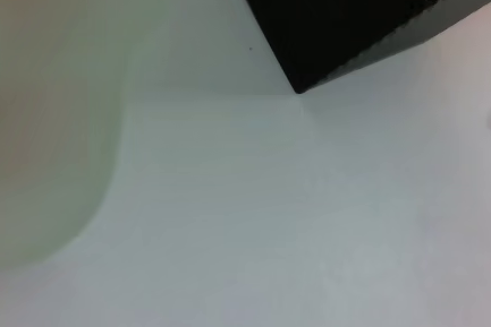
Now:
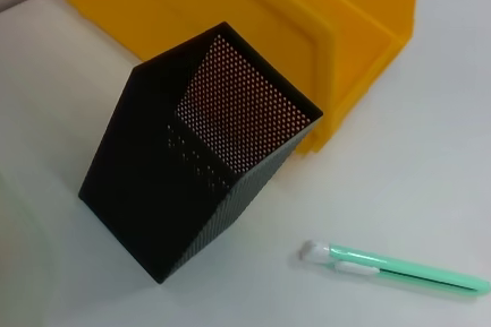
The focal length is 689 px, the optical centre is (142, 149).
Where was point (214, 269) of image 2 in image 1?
[379, 98]
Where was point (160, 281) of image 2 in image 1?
[299, 90]
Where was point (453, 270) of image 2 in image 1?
out of view
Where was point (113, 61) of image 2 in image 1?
out of view
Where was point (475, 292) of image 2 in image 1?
out of view
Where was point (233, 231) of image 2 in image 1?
[419, 53]
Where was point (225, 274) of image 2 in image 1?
[392, 109]
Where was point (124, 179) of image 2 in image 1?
out of view
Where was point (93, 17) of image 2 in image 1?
out of view
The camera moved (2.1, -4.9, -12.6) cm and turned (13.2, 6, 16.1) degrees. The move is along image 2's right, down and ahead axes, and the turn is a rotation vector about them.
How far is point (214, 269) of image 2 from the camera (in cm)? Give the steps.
Match in image 1: (379, 98)
Lens distortion: small
Without the rotation = (379, 98) rotated by (-13.2, -6, -16.1) degrees = (301, 203)
Parallax in x = 301 - 214 = 87 px
Pixels from centre = 301 - 142 = 159 px
Depth = (focal length · move right - pixels from centre · move ahead) / parallax = (689 · 2.1 - 159 · (-12.6)) / 87 = (1446.9 - (-2003.4)) / 87 = 3450.3 / 87 = 39.7 cm
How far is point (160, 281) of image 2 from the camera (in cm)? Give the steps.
Match in image 1: (299, 90)
Lens distortion: small
Without the rotation = (299, 90) rotated by (-13.2, -6, -16.1) degrees = (225, 216)
Parallax in x = 225 - 160 = 65 px
Pixels from centre = 225 - 142 = 83 px
Depth = (focal length · move right - pixels from centre · move ahead) / parallax = (689 · 2.1 - 83 · (-12.6)) / 65 = (1446.9 - (-1045.8)) / 65 = 2492.7 / 65 = 38.3 cm
